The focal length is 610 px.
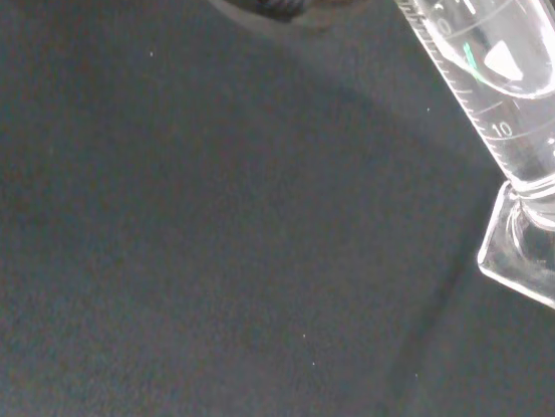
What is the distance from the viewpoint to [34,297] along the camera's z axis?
245 millimetres

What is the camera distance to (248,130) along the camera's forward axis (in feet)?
0.873

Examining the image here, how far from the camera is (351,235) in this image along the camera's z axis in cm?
27.3

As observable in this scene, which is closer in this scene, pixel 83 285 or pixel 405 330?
pixel 83 285

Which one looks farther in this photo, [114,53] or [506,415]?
[506,415]

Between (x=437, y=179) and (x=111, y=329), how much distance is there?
157 mm

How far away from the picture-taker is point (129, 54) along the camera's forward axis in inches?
10.16

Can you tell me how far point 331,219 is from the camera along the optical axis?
271mm

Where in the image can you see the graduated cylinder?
[497,71]

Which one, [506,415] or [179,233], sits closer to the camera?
[179,233]

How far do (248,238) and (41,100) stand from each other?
101mm

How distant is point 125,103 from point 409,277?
0.145 metres

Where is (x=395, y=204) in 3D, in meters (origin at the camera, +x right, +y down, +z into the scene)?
(0.053, -0.002, 0.277)

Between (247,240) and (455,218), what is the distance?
9.7 centimetres

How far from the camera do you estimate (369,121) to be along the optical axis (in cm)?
27.7

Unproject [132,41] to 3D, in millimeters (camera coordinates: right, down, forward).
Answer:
(-61, -70, 259)

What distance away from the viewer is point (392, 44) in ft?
0.922

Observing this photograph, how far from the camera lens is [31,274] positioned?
246 millimetres
